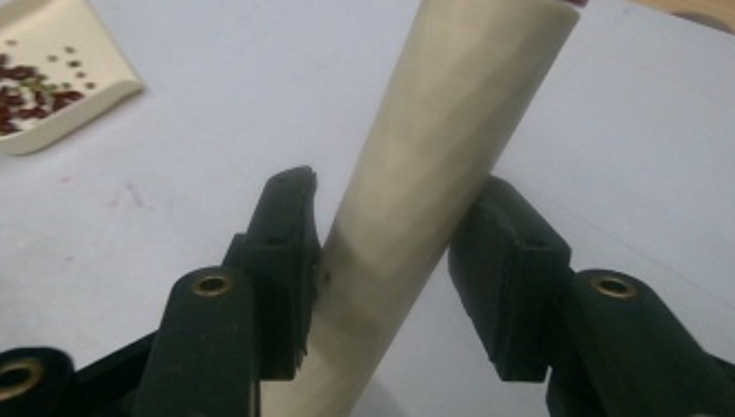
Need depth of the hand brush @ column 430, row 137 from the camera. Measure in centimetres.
7.8
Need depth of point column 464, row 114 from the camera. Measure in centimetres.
7.6
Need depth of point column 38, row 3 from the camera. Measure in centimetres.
38.6
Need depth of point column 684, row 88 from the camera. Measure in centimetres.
25.6
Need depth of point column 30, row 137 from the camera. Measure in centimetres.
28.8
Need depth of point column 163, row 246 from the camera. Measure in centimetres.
24.6
